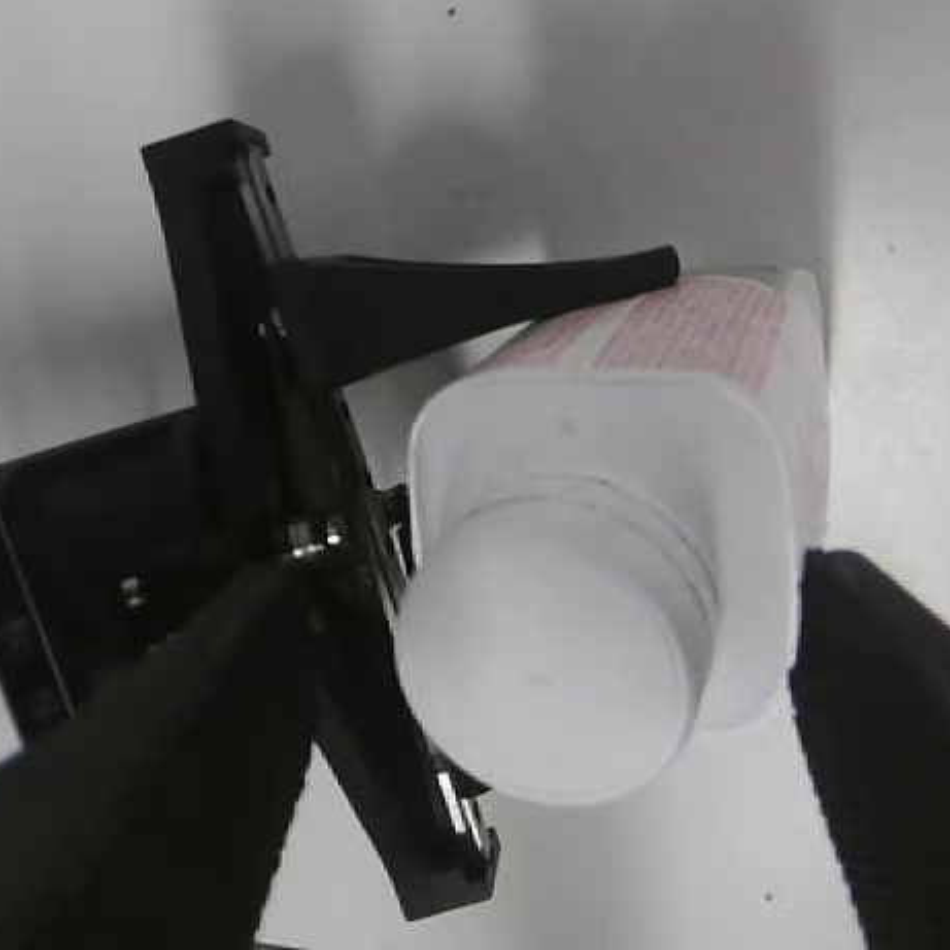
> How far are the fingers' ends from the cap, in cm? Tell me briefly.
Around 0.8 cm to the cap.
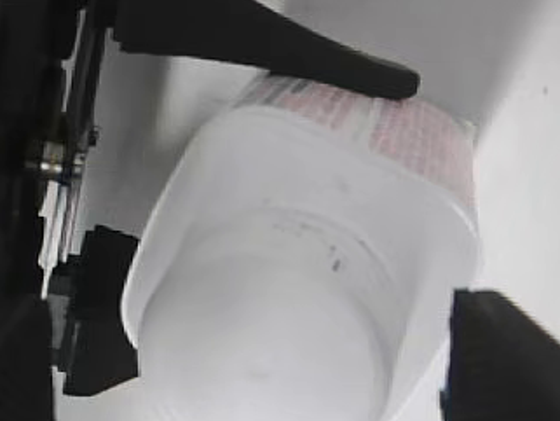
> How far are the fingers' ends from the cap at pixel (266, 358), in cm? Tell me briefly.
Around 0.3 cm to the cap at pixel (266, 358).
